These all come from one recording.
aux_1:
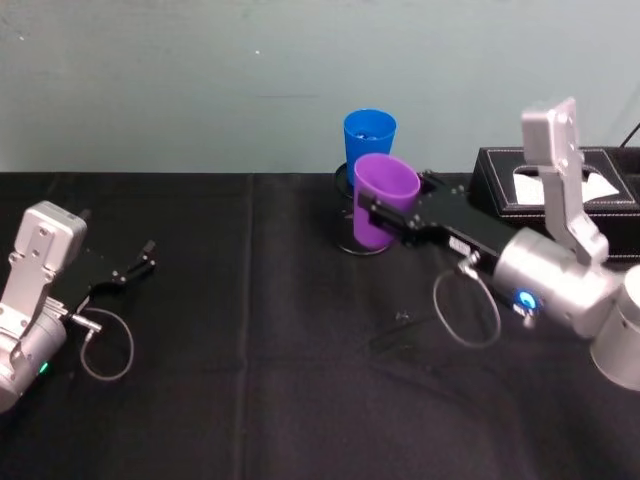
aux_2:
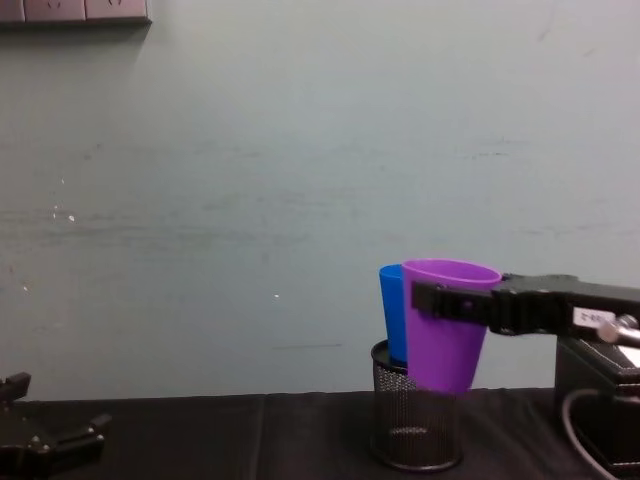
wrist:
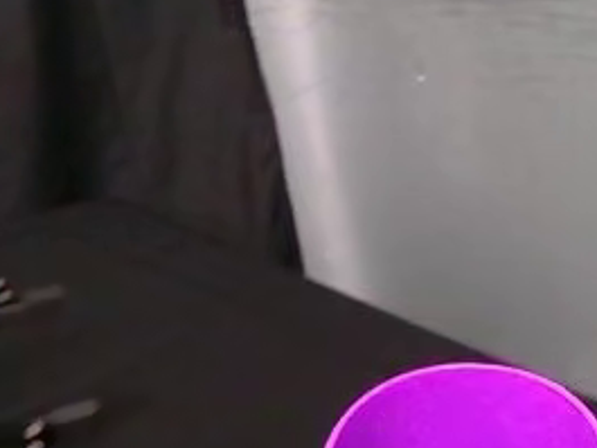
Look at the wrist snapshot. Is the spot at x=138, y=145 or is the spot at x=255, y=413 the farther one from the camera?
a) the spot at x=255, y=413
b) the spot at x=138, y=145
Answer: b
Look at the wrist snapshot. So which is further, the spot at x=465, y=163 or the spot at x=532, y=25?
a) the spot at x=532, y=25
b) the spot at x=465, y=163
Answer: b
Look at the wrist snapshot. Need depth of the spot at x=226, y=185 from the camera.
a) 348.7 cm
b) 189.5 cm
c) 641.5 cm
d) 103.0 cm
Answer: d
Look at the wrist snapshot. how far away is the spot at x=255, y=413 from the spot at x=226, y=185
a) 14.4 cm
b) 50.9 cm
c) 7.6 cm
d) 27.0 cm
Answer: b
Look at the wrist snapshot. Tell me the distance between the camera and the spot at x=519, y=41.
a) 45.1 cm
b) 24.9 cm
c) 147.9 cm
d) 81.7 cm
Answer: d
